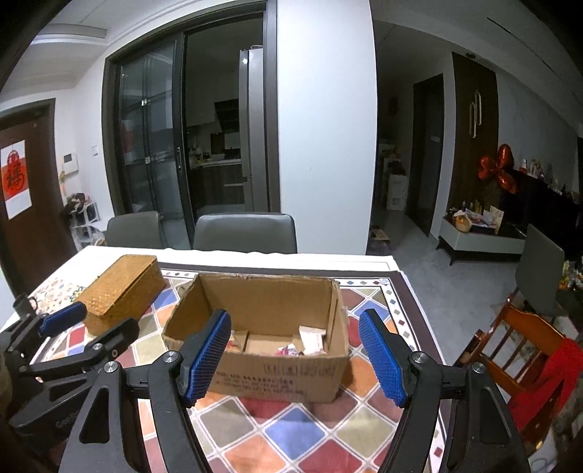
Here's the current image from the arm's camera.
Work out whether the spot at pixel <186, 95> or the spot at pixel <362, 253> is the more distant one.
the spot at pixel <186, 95>
how far away is the spot at pixel <267, 178> from the camera in this shot
around 1.41m
closer one? the spot at pixel <381, 220> / the spot at pixel <331, 163>
the spot at pixel <331, 163>
Distance of the spot at pixel <368, 202> from the lens?
around 1.36m
